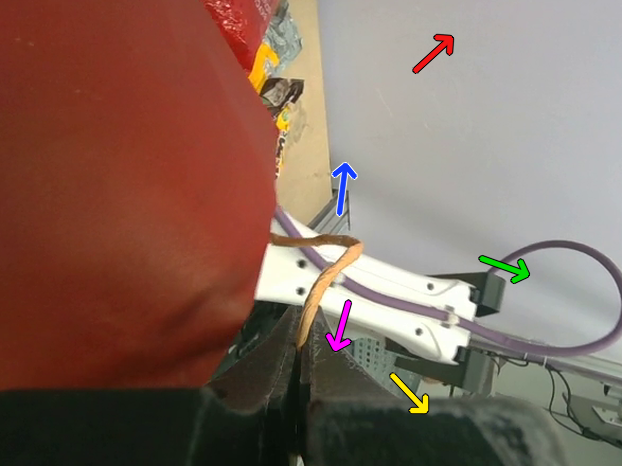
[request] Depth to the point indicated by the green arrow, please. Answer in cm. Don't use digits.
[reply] Seventy-eight centimetres
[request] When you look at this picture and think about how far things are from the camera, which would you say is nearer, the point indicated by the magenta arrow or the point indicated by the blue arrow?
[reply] The point indicated by the magenta arrow
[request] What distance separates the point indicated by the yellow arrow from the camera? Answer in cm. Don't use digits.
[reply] Three centimetres
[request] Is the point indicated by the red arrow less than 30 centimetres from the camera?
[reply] No
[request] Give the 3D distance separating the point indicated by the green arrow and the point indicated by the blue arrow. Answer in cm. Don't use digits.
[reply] Forty-two centimetres
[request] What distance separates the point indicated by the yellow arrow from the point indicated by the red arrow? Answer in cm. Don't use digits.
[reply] Seventy-one centimetres
